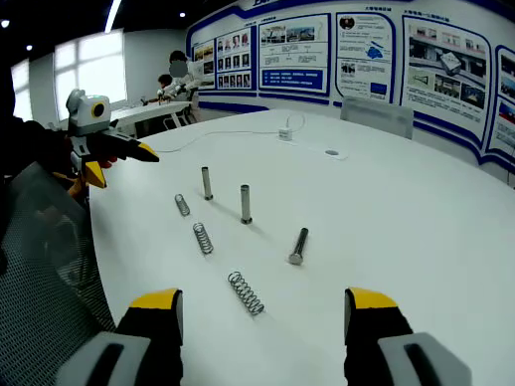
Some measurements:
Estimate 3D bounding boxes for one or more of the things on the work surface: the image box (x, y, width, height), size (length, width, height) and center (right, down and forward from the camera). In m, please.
metal bolt: [288, 228, 20, 37], [0.046, 0.014, 0.017], [0.053, 0.068, 0.250] m

